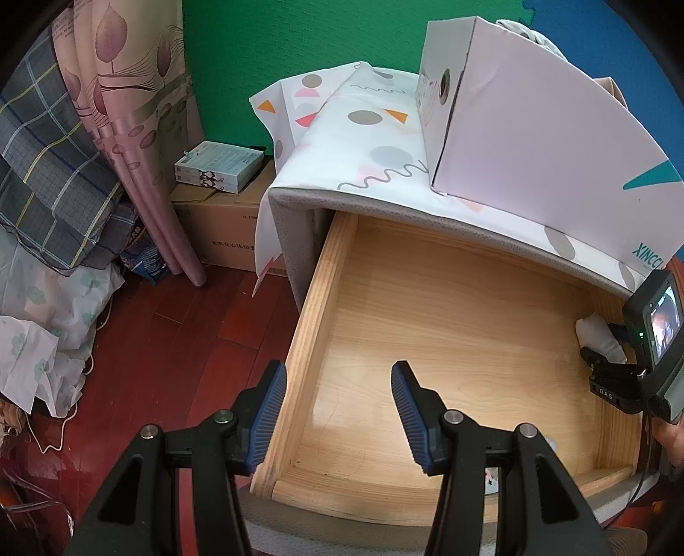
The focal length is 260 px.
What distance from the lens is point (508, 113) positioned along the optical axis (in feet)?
0.300

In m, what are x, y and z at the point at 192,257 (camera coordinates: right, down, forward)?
(-0.340, -0.086, 0.541)

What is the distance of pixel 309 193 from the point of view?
0.501 feet

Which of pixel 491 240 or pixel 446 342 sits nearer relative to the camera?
pixel 491 240

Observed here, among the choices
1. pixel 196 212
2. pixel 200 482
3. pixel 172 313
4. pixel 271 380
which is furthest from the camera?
pixel 172 313

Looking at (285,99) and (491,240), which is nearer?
(491,240)

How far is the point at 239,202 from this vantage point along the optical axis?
0.476 meters

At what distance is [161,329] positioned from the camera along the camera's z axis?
1.943ft

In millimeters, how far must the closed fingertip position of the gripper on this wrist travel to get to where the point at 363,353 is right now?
119

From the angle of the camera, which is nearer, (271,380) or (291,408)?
(271,380)

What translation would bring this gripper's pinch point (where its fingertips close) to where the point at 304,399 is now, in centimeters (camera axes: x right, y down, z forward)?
(-2.5, 4.2, 5.1)

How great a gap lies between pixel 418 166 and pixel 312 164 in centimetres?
7.5

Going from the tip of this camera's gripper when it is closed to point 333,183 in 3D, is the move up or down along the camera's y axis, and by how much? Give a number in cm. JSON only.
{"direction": "up", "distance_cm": 10.4}

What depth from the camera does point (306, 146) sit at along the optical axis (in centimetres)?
17.6

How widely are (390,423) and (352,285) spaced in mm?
145

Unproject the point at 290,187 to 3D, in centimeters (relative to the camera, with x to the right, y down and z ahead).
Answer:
(-3.0, -6.8, 15.5)

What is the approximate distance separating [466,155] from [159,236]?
24.14 inches

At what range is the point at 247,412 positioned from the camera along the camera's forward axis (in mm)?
78

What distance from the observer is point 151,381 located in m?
0.523

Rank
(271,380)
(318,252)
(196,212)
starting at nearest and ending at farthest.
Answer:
(271,380) < (318,252) < (196,212)

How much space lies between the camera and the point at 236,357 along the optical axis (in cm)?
56.7

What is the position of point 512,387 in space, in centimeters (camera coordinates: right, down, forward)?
(18.7, 10.0, 22.5)

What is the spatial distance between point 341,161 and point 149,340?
0.695m

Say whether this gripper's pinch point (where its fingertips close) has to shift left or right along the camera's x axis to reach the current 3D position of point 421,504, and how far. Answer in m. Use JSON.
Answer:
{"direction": "right", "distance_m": 0.055}

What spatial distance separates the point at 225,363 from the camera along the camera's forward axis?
0.559 m

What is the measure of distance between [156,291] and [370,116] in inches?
28.94

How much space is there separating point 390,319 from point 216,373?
46.8 cm
